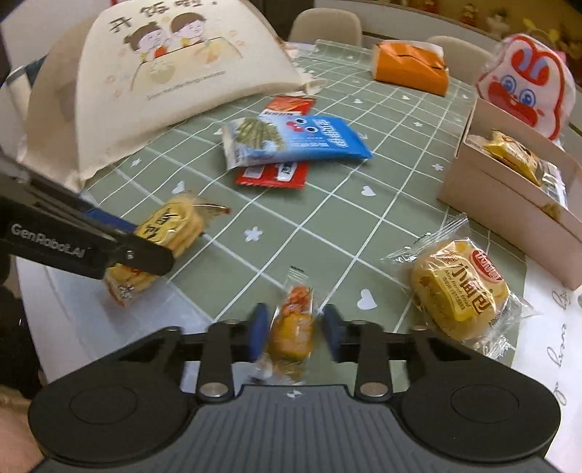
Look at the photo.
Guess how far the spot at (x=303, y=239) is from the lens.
20.7cm

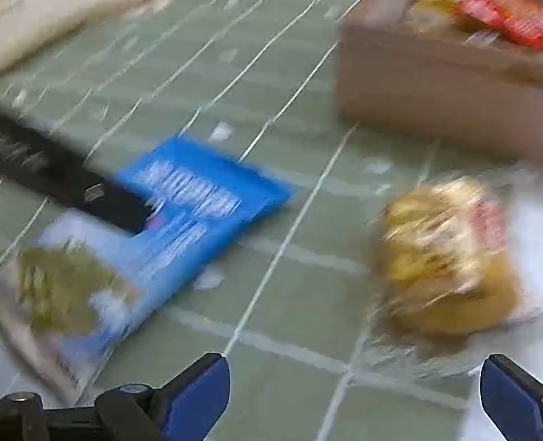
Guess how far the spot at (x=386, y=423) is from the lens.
17.7cm

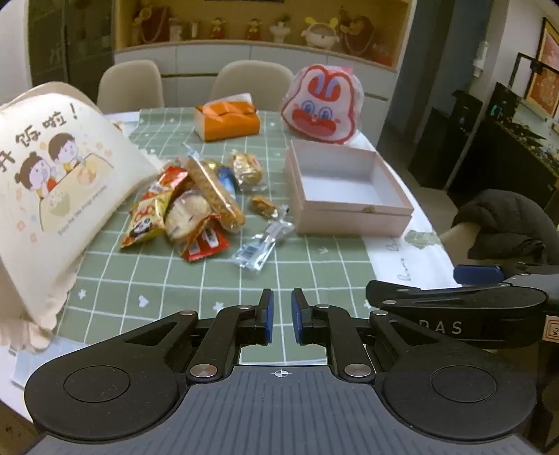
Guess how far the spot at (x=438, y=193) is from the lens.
218.1cm

